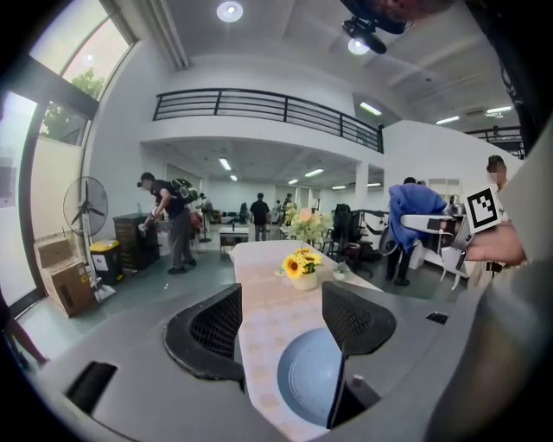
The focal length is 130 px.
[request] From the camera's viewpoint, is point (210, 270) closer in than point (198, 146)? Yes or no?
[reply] yes
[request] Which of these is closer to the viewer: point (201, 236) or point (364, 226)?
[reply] point (364, 226)
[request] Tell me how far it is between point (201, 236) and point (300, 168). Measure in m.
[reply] 4.43
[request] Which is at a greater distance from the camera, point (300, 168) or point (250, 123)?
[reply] point (300, 168)
